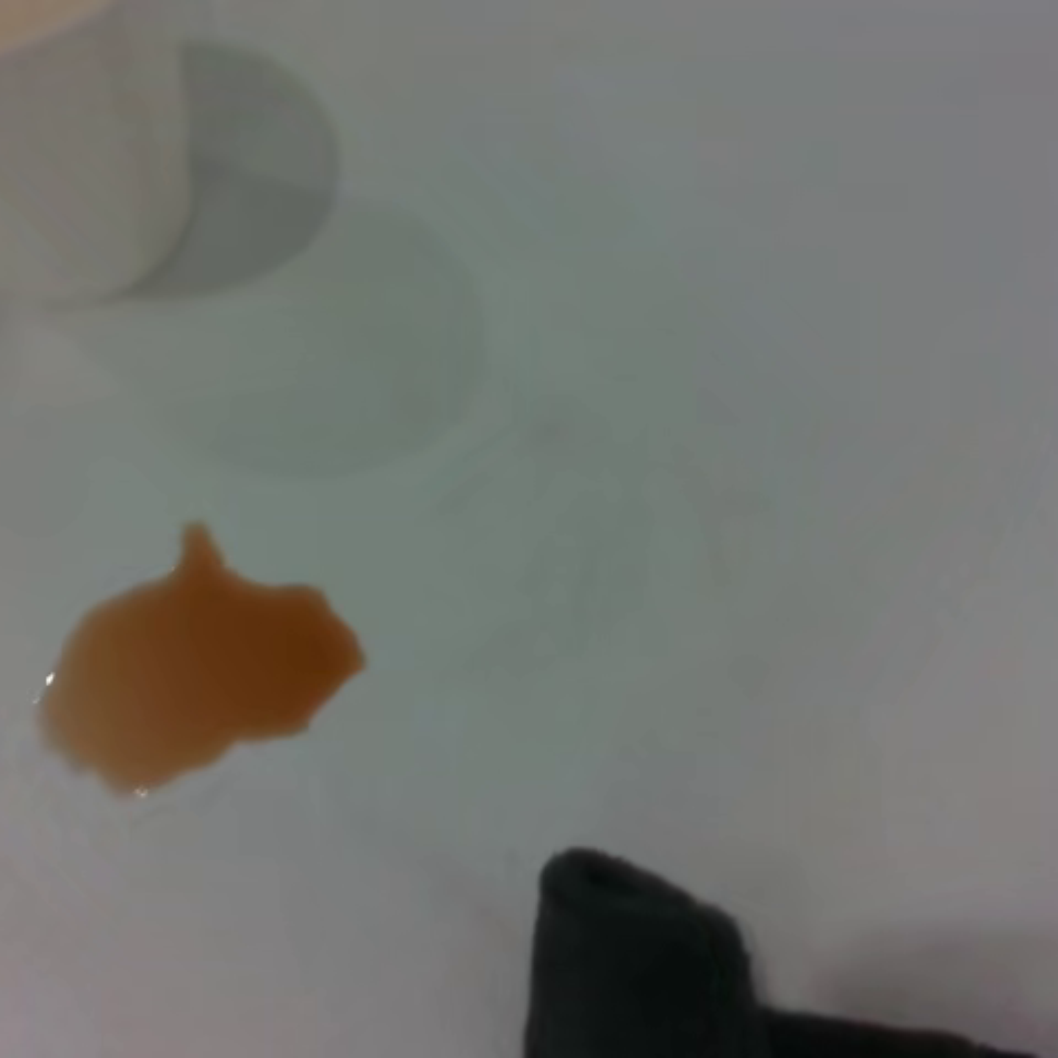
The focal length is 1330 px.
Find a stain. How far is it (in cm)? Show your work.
Position in the image: (201, 662)
Edge pixels: (86, 768), (291, 587)
Apparent size = sqrt((291 - 86)^2 + (768 - 587)^2) = 273 px
Actual size ≈ 5.3 cm
Depth = focal length * actual size / apparent size = 1330 * 5.3 / 273 = 25.8 cm
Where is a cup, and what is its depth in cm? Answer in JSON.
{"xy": [45, 144], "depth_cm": 24.8}
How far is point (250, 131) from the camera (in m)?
0.33
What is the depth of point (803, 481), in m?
0.28
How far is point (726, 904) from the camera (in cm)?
24.6
